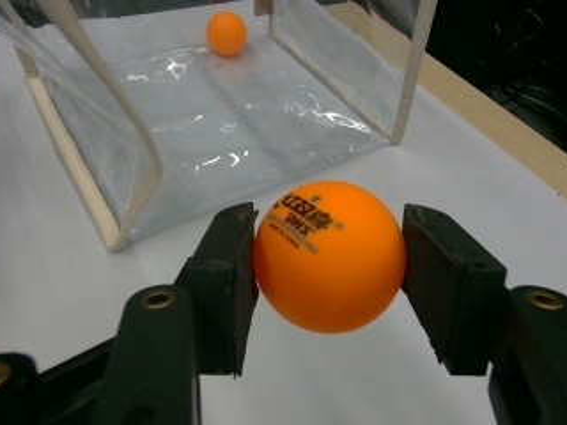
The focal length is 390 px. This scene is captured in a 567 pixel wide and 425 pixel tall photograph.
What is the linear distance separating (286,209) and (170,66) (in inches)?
13.58

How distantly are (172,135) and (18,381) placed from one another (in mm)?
278

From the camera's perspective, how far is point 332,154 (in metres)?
0.319

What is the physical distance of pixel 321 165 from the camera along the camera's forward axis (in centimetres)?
31.0

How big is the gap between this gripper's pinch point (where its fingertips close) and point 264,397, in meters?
0.126

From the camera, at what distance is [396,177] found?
311 mm

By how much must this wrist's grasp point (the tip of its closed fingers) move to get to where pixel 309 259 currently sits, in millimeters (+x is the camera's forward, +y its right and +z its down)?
(-41, -8, 2)

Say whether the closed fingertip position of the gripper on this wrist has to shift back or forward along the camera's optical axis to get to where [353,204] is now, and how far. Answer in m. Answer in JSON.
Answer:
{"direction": "back", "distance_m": 0.036}

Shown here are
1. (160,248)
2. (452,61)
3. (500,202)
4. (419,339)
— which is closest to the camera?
(419,339)

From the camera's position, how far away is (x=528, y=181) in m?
0.325

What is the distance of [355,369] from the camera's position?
211mm

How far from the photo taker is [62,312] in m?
0.215

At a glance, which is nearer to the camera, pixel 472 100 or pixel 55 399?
pixel 55 399

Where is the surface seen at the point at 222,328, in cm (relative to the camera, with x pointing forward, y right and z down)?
(7.0, -1.1, 2.1)

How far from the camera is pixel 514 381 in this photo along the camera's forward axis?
6.3 cm

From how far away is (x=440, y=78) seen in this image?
1.496 feet

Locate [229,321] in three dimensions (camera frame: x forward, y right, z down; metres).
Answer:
(0.070, -0.010, 0.020)

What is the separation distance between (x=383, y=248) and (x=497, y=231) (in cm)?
25.5

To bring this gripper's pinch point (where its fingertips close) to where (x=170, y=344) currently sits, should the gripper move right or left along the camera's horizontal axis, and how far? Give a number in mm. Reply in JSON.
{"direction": "left", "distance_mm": 29}

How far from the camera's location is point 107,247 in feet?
0.799

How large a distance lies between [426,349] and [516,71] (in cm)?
180.1

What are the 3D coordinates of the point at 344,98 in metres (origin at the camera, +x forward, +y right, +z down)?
(0.368, 0.059, -0.110)

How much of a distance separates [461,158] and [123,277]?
0.939 ft

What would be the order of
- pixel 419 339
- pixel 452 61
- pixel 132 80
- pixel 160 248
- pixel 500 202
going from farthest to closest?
pixel 452 61
pixel 132 80
pixel 500 202
pixel 160 248
pixel 419 339

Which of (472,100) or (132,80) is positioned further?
(472,100)

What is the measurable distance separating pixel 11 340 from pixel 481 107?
46.8 centimetres
